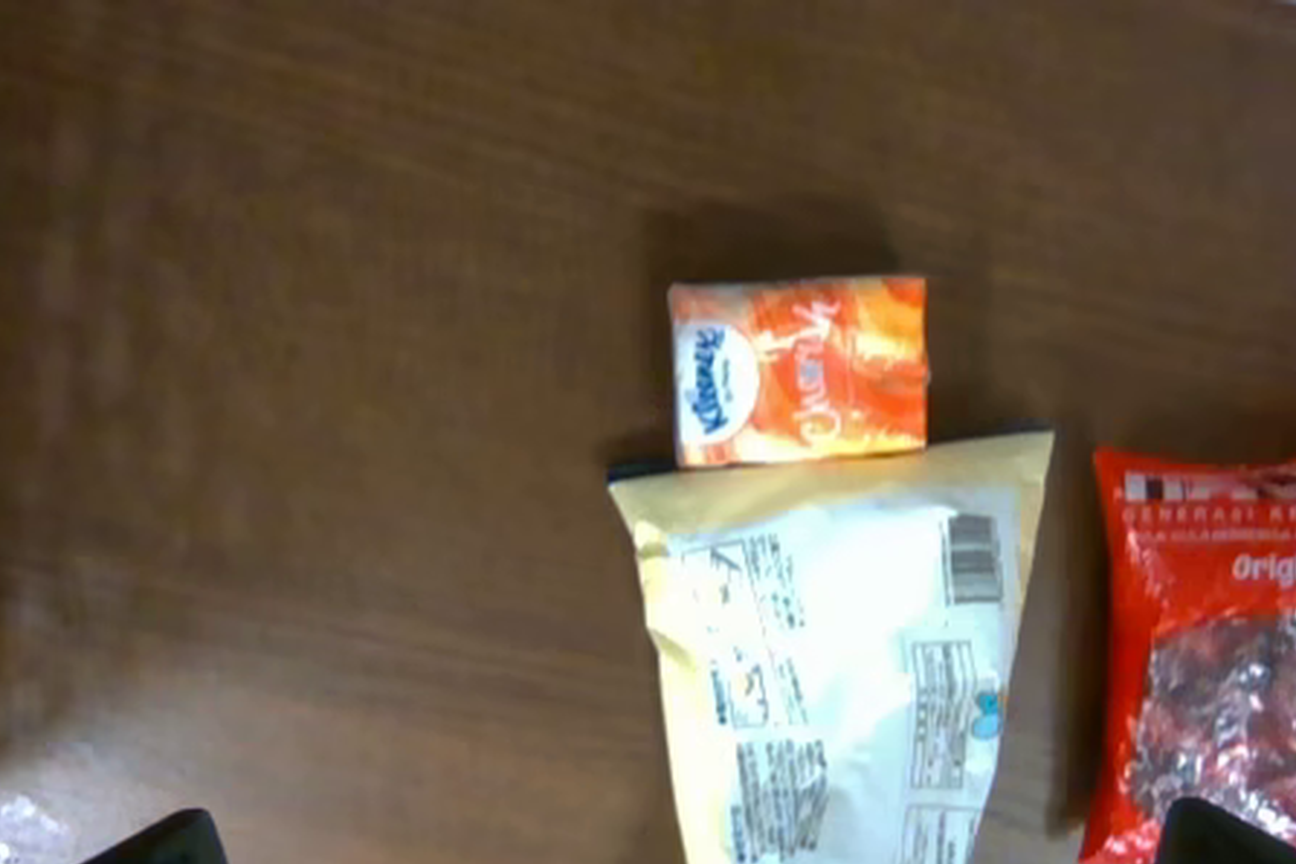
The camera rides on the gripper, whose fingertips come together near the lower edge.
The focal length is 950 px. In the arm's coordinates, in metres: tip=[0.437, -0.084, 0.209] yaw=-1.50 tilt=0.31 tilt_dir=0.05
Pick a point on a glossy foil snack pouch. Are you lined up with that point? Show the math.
Glossy foil snack pouch: pixel (801, 352)
Where the gripper would land: (692, 547)
Gap right in the picture ~ 0.031 m
Gap up in the picture ~ 0.057 m
Picture right, in the arm's axes = (cos(yaw), sin(yaw)) = (cos(-1.50), sin(-1.50)) = (0.071, -0.997)
Picture up, in the arm's axes = (-sin(yaw), cos(yaw)) = (0.997, 0.071)
Move = gap right * picture right + gap up * picture up = 0.031 * (0.071, -0.997) + 0.057 * (0.997, 0.071) = (0.059, -0.027) m
New position = tip + move = (0.437, -0.084) + (0.059, -0.027) = (0.496, -0.111) m
Distance to move = sqrt(0.059**2 + (-0.027)**2) = 0.065 m
Lined up (within 0.02 m)? 0.065 >= 0.02, so no
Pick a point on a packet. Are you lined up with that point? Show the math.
Packet: pixel (1265, 642)
Where the gripper would land: (692, 547)
Gap right in the picture ~ 0.173 m
Gap up in the picture ~ -0.027 m
Picture right, in the arm's axes = (cos(yaw), sin(yaw)) = (cos(-1.50), sin(-1.50)) = (0.071, -0.997)
Picture up, in the arm's axes = (-sin(yaw), cos(yaw)) = (0.997, 0.071)
Move = gap right * picture right + gap up * picture up = 0.173 * (0.071, -0.997) + (-0.027) * (0.997, 0.071) = (-0.015, -0.174) m
New position = tip + move = (0.437, -0.084) + (-0.015, -0.174) = (0.422, -0.258) m
Distance to move = sqrt((-0.015)**2 + (-0.174)**2) = 0.175 m
Lined up (within 0.02 m)? 0.175 >= 0.02, so no
